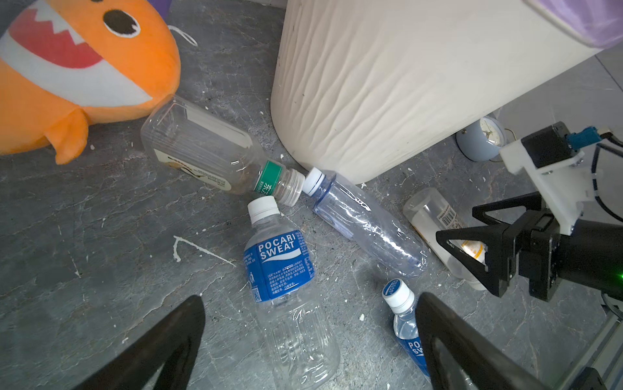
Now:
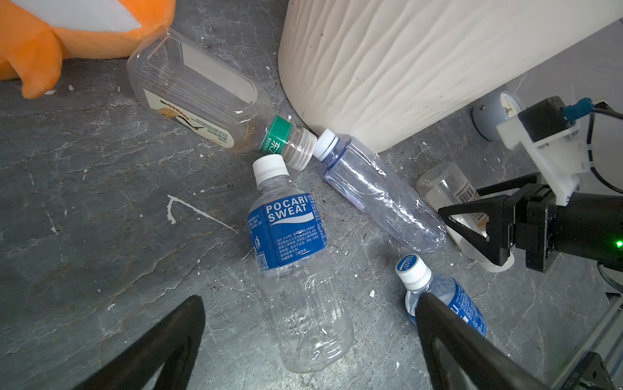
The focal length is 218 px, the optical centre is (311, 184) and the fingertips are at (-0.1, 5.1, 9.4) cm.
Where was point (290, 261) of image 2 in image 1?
[280, 294]
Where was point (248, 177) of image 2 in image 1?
[245, 214]
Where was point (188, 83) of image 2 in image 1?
[190, 141]
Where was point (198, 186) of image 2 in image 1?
[200, 225]
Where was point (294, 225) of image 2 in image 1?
[283, 261]
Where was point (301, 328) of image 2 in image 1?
[291, 355]
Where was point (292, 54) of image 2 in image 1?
[281, 105]
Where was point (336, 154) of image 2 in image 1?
[324, 188]
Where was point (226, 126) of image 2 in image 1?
[224, 175]
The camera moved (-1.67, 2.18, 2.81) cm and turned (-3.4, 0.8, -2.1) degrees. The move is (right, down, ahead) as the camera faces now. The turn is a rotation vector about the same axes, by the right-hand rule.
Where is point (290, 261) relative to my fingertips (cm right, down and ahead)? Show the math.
Match in image 1: (280, 294)
Lens distortion: small
Corrected for the turn = (280, 294) rotated by (3.4, -0.8, 2.1) degrees = (274, 277)
Disparity in x = 274 − 290 = -16 px
Pixels from centre = 274 − 311 = -37 px
Depth = (focal length × move right − pixels from centre × move ahead) ÷ disparity = (218 × (-1.67) − (-37) × 2.81) ÷ (-16) = (-364.06 − (-103.97)) ÷ (-16) = -260.09 ÷ (-16) = 16.3 cm
Right of the camera ≈ -1.6 cm
Down from the camera ≈ 5.3 cm
Offset = (right, down, depth) − fingertips = (-1.6, 5.3, 16.3) − (-0.1, 5.1, 9.4) = (-1.5, 0.2, 6.9) cm
Would the fingertips close on that exact spot? no
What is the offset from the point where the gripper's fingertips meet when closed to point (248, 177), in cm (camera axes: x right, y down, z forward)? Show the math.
Match in image 1: (245, 214)
Lens distortion: small, but non-square pixels can throw off triangulation
Depth ≈ 23.2 cm
Right of the camera = (x − centre x) × depth ÷ focal length = (248 − 311) × 23.2 ÷ 218 = -6.7 cm
Down from the camera = (y − centre y) × depth ÷ focal length = (177 − 184) × 23.2 ÷ 218 = -0.7 cm
Offset = (right, down, depth) − fingertips = (-6.7, -0.7, 23.2) − (-0.1, 5.1, 9.4) = (-6.6, -5.8, 13.8) cm
Would the fingertips close on that exact spot? no
